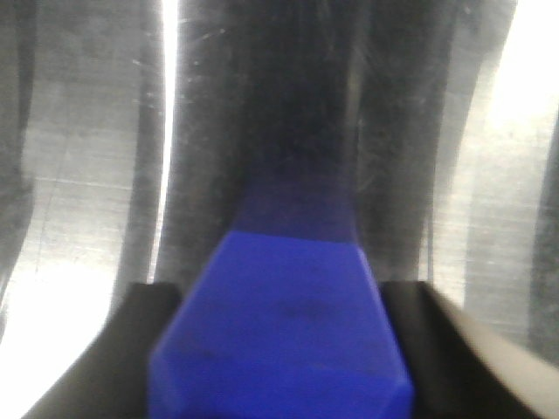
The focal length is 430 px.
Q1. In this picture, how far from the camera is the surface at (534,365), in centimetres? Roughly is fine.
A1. 7 cm

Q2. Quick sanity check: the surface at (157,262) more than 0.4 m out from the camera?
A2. No

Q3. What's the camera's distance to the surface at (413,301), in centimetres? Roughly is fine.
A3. 10 cm

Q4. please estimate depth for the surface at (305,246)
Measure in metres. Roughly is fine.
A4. 0.13 m

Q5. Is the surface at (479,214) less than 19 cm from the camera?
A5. Yes

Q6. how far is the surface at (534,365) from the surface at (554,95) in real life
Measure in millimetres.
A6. 119 mm

